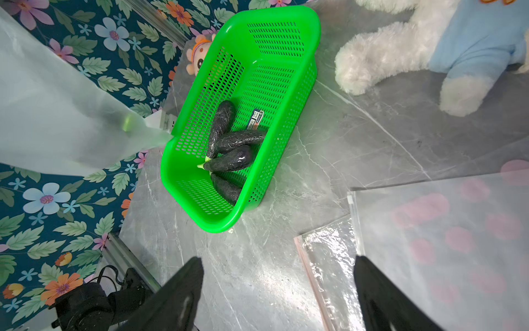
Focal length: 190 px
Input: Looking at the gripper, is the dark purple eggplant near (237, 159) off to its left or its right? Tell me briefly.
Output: Easy: left.
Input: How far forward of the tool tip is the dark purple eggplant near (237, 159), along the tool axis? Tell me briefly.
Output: That'd be 269 mm.
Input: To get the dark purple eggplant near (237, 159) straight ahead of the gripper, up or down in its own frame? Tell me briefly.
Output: The gripper should go down.
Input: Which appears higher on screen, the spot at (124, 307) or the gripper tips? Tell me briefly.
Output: The gripper tips are higher in the photo.
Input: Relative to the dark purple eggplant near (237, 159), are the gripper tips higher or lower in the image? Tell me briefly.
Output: The gripper tips are lower in the image.
